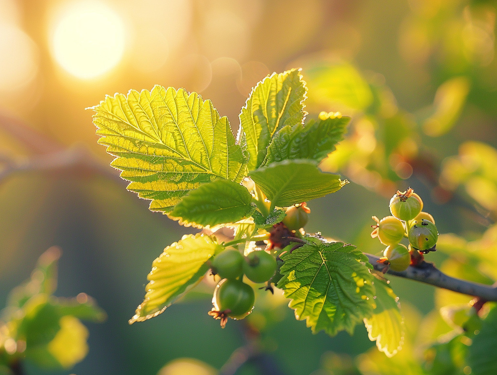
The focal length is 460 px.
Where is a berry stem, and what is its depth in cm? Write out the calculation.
Pixel: (247, 239)
Opposite edges: (224, 244), (269, 235)
Apparent span = √((269 − 224)² + (244 − 235)²) = 46 px
Real span ≈ 1.2 cm
Distance from the camera = focal length × real span ÷ apparent span = 460 × 1.2 ÷ 46 = 12.0 cm
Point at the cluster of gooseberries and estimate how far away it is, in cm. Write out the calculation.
Pixel: (248, 267)
Opposite edges: (211, 315), (304, 203)
Apparent span = √((304 − 211)² + (315 − 203)²) = 146 px
Real span ≈ 3.4 cm
Distance from the camera = focal length × real span ÷ apparent span = 460 × 3.4 ÷ 146 = 10.7 cm
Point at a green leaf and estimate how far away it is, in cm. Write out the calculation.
Pixel: (167, 143)
Opposite edges: (94, 116), (246, 170)
Apparent span = √((246 − 94)² + (170 − 116)²) = 161 px
Real span ≈ 4.0 cm
Distance from the camera = focal length × real span ÷ apparent span = 460 × 4.0 ÷ 161 = 11.4 cm
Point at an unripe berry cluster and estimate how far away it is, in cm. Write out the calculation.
Pixel: (405, 228)
Opposite edges: (398, 270), (413, 190)
Apparent span = √((413 − 398)² + (270 − 190)²) = 81 px
Real span ≈ 2.1 cm
Distance from the camera = focal length × real span ÷ apparent span = 460 × 2.1 ÷ 81 = 11.9 cm
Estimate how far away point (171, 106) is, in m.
0.11
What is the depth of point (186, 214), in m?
0.10
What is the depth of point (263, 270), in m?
0.10
